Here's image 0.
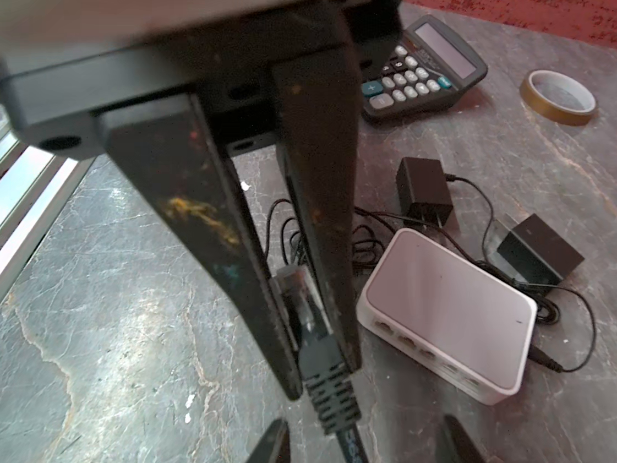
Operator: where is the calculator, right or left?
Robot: right
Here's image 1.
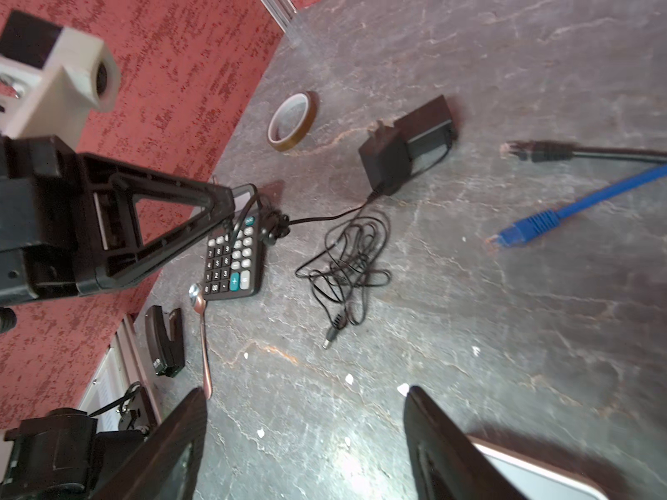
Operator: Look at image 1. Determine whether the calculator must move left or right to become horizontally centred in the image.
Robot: right
